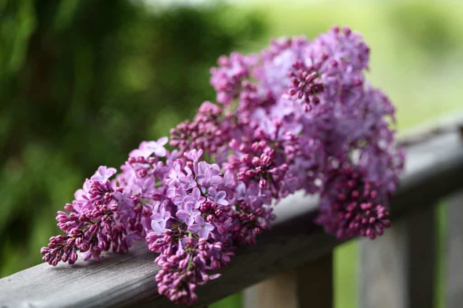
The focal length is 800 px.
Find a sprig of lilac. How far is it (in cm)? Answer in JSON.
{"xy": [246, 165], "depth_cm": 43.0}
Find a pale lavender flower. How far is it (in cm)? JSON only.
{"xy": [159, 219], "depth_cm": 40.5}
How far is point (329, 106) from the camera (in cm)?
47.2
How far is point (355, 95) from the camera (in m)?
0.478
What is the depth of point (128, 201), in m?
0.420
